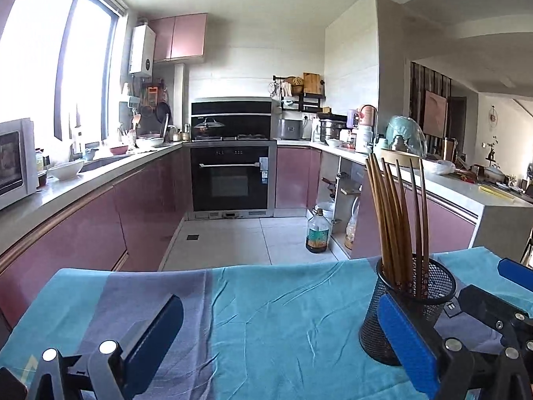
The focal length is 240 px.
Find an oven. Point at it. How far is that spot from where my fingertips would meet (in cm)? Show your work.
Where the fingertips would meet: pixel (279, 289), depth ≈ 13.1 cm
Oven: pixel (232, 173), depth ≈ 233.2 cm
Ahead = object depth - fingertip depth = 233.2 - 13.1 = 220.1 cm
Right of the fingertips ≈ -46.6 cm
Down from the fingertips ≈ -55.1 cm
Total distance = sqrt(ahead^2 + right^2 + down^2) = sqrt(220.1^2 + (-46.6)^2 + (-55.1)^2) = 231.6 cm
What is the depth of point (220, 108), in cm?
241.3
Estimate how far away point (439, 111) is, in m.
3.00
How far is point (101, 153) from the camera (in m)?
1.31
